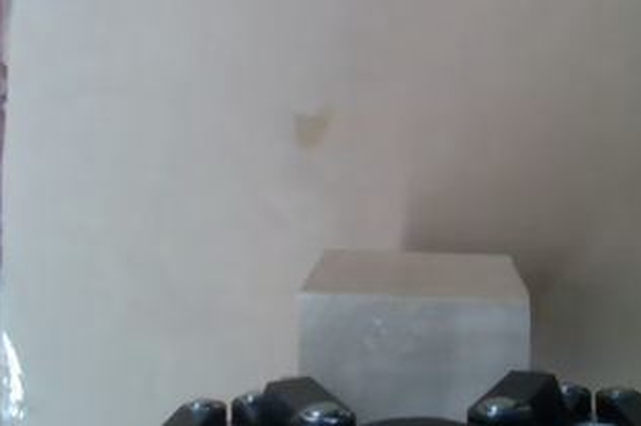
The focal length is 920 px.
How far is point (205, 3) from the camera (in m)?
0.307
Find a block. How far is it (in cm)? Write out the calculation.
Pixel: (414, 320)
Opposite edges: (300, 335), (529, 335)
Apparent span = 529 − 300 = 229 px
True span ≈ 4.6 cm
Distance from the camera = focal length × true span / apparent span = 920 × 4.6 / 229 = 18.5 cm
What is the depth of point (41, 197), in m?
0.317
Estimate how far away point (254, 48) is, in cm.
30.7
